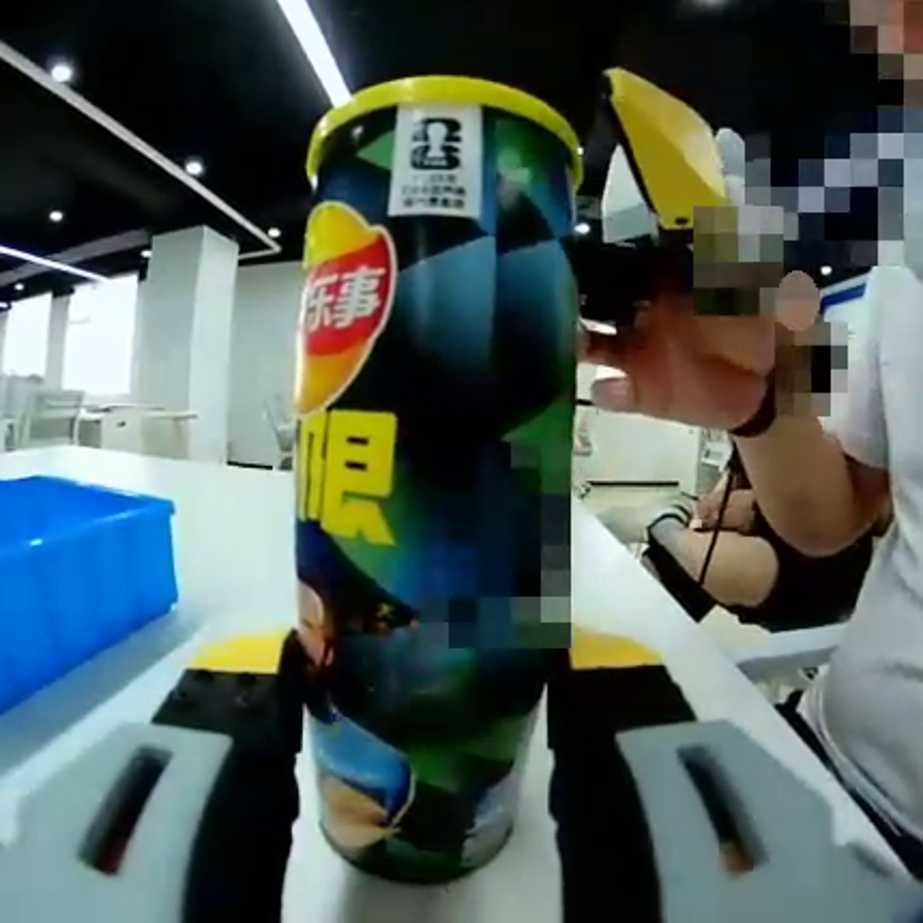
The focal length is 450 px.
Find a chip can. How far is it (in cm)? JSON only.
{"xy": [432, 471], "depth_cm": 7.8}
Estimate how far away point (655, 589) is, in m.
0.309
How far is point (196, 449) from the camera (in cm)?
384.0
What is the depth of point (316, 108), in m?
2.528
